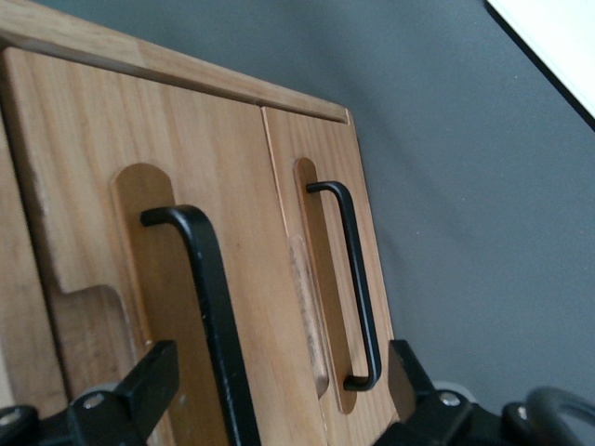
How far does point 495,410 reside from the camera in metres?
0.360

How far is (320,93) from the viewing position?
40.0cm

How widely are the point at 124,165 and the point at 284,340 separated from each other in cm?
14.1

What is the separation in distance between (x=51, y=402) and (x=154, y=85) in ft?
0.452

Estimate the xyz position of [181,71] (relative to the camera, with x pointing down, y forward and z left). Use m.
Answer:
(-0.080, 0.188, 0.063)

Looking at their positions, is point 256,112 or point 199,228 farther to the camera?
point 256,112

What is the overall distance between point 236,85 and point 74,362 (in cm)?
17.5

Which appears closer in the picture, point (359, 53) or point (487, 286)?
point (487, 286)

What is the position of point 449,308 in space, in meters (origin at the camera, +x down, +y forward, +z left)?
(0.088, 0.367, -0.152)

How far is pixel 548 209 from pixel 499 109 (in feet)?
0.323

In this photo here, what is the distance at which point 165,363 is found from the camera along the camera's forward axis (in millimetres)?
129

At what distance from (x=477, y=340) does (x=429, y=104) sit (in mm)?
240

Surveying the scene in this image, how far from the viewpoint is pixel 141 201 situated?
155mm

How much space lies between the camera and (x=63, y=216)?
0.128 m

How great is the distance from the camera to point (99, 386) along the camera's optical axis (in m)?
0.129

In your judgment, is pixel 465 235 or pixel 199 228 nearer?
pixel 199 228

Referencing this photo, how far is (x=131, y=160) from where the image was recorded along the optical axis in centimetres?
15.5

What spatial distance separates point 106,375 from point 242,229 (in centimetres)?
10.3

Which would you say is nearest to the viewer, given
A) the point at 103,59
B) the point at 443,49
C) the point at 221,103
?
the point at 103,59

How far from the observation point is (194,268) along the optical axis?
0.139 meters

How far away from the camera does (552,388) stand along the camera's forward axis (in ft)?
0.969

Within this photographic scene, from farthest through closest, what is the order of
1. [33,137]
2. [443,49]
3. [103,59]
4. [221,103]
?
[443,49], [221,103], [103,59], [33,137]

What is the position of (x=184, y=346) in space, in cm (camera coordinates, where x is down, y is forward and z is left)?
(5.5, 15.9, 5.2)
